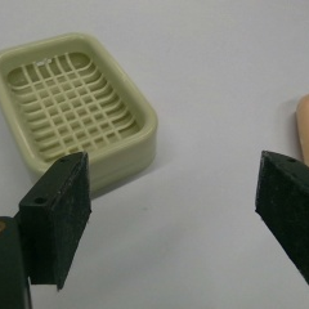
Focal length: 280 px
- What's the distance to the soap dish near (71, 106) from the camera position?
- 199 mm.
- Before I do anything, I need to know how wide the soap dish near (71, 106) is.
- 83 mm.
